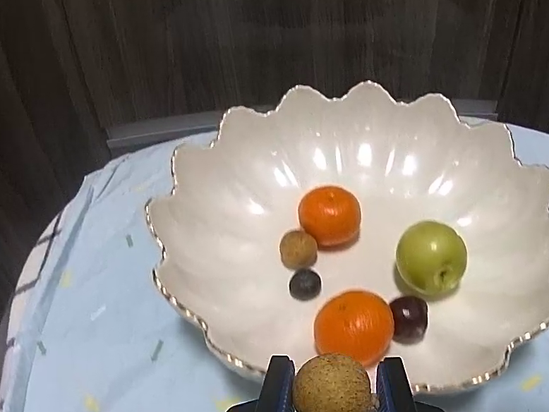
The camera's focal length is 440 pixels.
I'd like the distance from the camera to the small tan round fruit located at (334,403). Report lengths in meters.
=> About 0.105 meters.
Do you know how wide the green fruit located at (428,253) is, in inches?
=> Somewhere near 1.9 inches.
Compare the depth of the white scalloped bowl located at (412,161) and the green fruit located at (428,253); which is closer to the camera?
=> Going with the green fruit.
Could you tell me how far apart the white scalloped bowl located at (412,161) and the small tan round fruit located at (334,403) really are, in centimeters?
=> Around 29.4 centimeters.
